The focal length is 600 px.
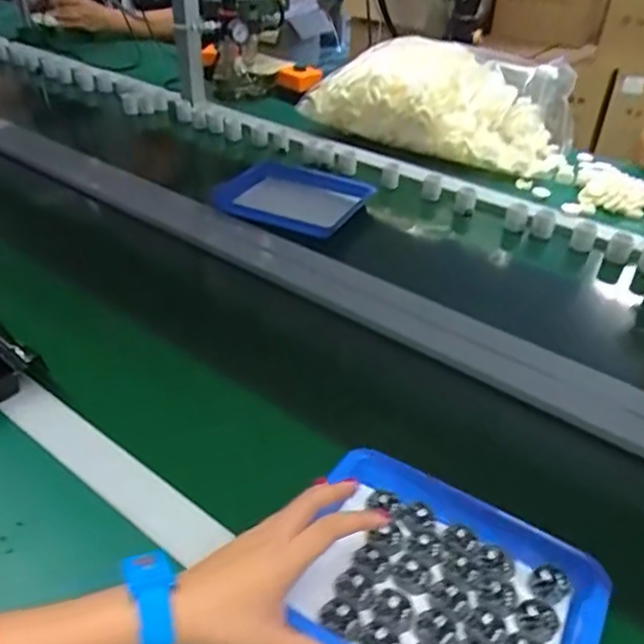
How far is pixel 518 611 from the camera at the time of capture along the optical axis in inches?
16.64

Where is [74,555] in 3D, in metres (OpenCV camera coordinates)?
(-0.188, 0.178, 0.459)

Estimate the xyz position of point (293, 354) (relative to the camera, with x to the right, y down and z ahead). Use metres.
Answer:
(-0.089, 0.100, 1.870)

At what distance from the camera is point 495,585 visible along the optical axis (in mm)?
438

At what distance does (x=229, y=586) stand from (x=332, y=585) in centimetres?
9.6

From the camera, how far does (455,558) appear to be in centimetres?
45.6

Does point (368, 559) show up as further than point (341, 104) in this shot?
No

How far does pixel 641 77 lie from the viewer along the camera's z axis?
92.10 inches

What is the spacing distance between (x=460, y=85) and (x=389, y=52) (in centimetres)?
14.0

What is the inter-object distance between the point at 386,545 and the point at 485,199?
61.5 cm

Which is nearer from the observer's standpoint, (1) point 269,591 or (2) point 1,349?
(1) point 269,591

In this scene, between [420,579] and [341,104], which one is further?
[341,104]

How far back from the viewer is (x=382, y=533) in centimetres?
46.4

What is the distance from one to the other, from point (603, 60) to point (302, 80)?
1667mm

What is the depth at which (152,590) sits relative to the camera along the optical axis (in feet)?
1.171

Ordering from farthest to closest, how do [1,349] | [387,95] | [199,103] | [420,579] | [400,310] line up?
1. [199,103]
2. [387,95]
3. [400,310]
4. [1,349]
5. [420,579]

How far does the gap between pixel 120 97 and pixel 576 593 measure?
1.212 metres

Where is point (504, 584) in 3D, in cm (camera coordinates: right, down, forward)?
(13.4, 19.3, 44.2)

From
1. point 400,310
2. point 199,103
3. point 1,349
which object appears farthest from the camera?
point 199,103

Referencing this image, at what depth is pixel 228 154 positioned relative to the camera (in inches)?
47.13

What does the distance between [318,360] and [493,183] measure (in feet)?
3.212

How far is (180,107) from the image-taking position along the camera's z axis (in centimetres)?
115.7

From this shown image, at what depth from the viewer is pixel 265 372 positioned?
1.963m
